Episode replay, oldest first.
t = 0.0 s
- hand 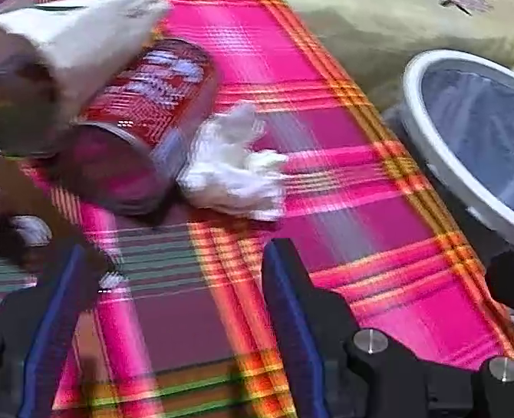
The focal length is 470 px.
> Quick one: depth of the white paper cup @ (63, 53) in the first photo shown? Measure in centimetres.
The depth is 16.3cm.
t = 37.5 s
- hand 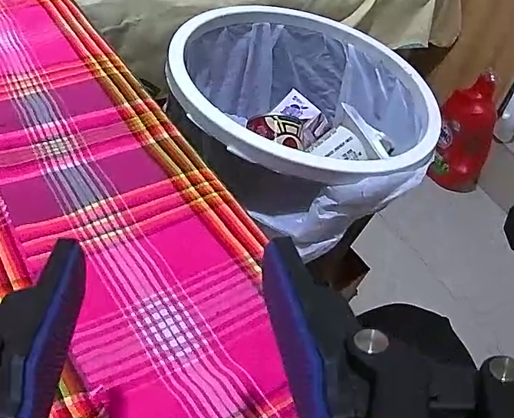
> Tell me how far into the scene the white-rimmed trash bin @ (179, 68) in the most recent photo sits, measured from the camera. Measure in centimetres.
I'd say 34.1cm.
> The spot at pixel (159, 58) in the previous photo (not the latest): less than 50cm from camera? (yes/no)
Yes.
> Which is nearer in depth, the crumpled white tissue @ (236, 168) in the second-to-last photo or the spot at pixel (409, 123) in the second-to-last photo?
The crumpled white tissue @ (236, 168) in the second-to-last photo is nearer the lens.
